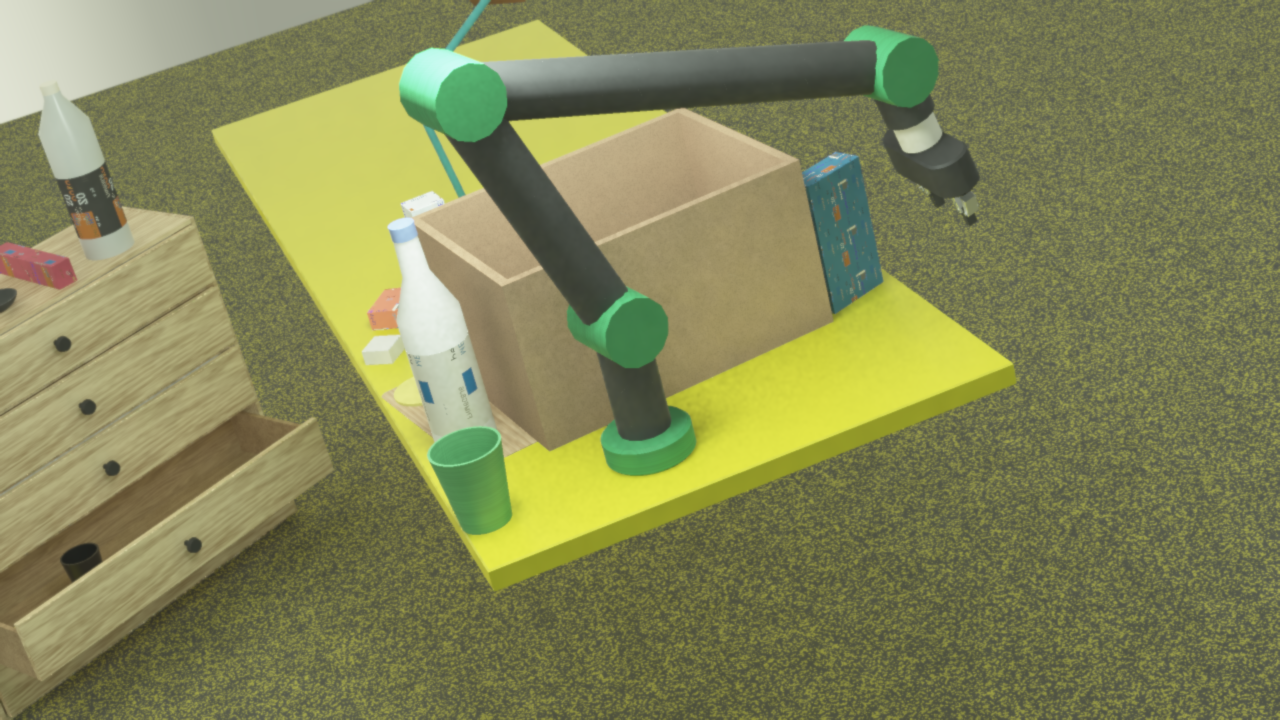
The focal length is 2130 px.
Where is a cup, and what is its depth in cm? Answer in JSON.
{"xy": [473, 478], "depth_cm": 232.5}
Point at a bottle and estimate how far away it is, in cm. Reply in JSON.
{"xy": [437, 342], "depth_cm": 244.8}
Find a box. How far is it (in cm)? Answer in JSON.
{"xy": [843, 228], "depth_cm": 262.6}
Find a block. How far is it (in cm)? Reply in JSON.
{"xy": [383, 350], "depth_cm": 281.2}
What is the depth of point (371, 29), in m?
6.762
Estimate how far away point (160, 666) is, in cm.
364.4
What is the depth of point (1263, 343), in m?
3.749
